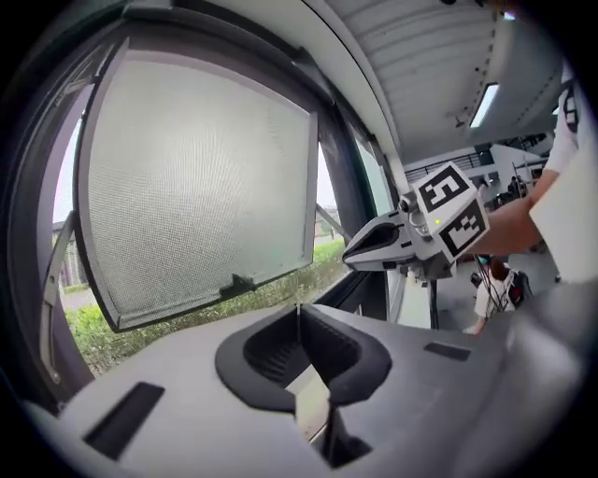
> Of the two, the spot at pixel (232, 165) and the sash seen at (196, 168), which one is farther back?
The spot at pixel (232, 165)
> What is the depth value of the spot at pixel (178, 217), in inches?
12.4 inches
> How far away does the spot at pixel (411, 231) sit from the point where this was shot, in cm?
15.3 centimeters
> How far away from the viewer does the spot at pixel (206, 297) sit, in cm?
38.1 centimeters
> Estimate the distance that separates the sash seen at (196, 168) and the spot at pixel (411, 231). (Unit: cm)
49.2 centimeters
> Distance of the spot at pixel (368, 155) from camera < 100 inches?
Yes
